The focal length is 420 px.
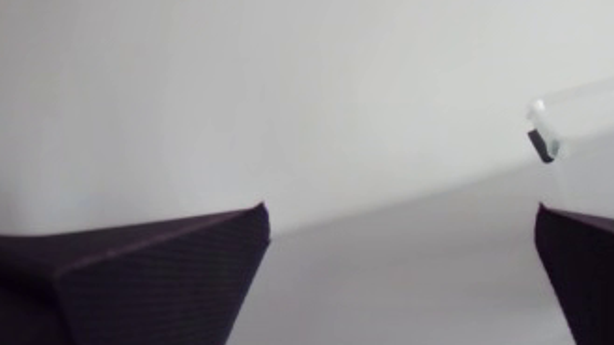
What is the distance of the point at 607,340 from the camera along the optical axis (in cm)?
6.8

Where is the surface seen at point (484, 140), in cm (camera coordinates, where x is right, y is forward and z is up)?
(32.1, 72.1, 5.4)

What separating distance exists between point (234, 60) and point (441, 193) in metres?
0.455

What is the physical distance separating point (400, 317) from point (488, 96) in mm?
448

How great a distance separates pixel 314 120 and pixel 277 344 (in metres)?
0.415

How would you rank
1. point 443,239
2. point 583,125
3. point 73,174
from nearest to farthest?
point 583,125, point 443,239, point 73,174

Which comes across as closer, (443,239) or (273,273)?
(443,239)

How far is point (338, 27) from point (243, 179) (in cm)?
34.3

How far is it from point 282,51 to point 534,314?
0.589 metres

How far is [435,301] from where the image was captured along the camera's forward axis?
0.453 metres

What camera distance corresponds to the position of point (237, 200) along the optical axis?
841 mm

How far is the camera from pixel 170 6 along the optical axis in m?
0.755

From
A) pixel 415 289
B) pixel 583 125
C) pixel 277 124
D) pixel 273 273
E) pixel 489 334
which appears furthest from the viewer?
pixel 277 124

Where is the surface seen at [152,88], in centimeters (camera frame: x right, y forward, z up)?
(-32.0, 80.9, 15.7)

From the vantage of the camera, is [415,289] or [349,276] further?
[349,276]

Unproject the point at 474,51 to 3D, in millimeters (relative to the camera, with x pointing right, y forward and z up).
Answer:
(292, 677, 211)

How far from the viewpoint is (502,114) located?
27.57 inches

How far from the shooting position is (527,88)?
678 millimetres

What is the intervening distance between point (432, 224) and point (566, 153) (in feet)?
1.244

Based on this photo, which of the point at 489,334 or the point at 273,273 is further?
the point at 273,273

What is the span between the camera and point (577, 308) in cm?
8.1

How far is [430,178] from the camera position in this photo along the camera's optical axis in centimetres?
75.9

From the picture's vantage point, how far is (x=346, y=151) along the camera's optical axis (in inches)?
30.40
